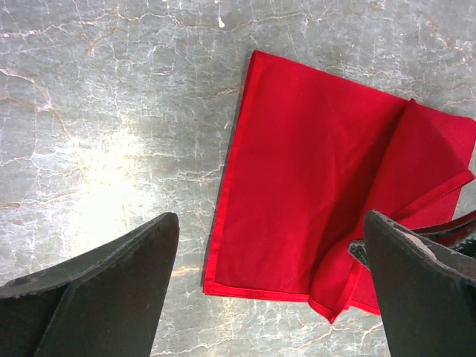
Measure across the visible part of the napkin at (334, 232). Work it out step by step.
True size: about 23.5 cm
Edges: (316, 312), (368, 87)
Apparent size = sqrt((368 - 316)^2 + (312 - 87)^2) = 231 px
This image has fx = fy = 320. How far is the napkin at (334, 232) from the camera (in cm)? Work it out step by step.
Distance from the camera = focal length * true size / apparent size = 320 * 23.5 / 231 = 32.6 cm
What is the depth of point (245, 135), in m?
0.291
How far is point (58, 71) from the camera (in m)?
0.242
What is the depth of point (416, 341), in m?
0.095
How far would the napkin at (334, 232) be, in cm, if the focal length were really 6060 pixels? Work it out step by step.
Distance from the camera = focal length * true size / apparent size = 6060 * 23.5 / 231 = 616.5 cm
